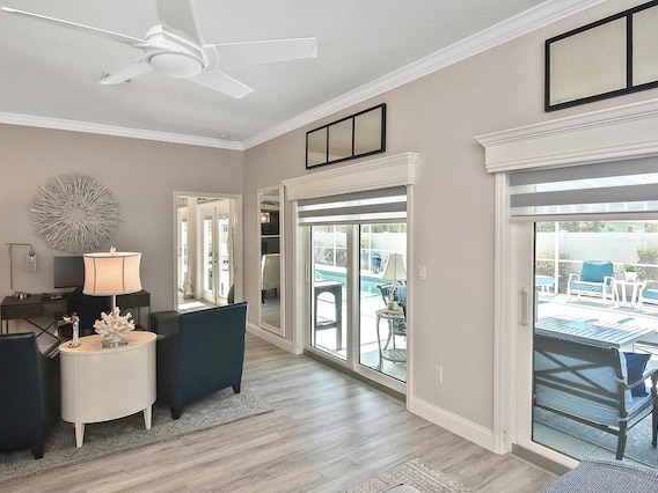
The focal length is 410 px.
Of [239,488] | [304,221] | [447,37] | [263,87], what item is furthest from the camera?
[304,221]

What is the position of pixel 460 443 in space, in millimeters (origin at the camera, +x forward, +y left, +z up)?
(2920, -929, -1397)

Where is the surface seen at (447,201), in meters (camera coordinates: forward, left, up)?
(3.10, -0.89, 0.33)

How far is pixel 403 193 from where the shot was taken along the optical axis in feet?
11.5

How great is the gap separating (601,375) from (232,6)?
3.10 metres

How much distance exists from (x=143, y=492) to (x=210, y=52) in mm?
2488

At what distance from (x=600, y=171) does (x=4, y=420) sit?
3.82 metres

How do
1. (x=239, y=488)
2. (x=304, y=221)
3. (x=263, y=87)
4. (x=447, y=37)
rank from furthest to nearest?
(x=304, y=221) → (x=263, y=87) → (x=447, y=37) → (x=239, y=488)

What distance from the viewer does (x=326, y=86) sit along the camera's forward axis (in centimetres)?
381

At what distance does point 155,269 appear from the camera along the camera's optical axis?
562 centimetres

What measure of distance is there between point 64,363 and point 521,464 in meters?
3.11

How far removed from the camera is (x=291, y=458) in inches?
107

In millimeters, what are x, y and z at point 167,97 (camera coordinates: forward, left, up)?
(4129, 1633, 1504)

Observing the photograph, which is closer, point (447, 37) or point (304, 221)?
point (447, 37)

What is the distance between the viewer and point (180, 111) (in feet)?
15.1

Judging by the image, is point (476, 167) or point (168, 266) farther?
point (168, 266)

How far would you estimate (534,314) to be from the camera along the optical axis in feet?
8.91

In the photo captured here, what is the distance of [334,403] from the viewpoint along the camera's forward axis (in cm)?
362

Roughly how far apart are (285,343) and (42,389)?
2928 mm

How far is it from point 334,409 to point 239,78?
9.78 feet

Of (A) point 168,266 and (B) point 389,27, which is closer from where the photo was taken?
(B) point 389,27

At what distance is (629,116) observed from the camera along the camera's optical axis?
6.81ft

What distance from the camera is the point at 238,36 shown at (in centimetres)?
282
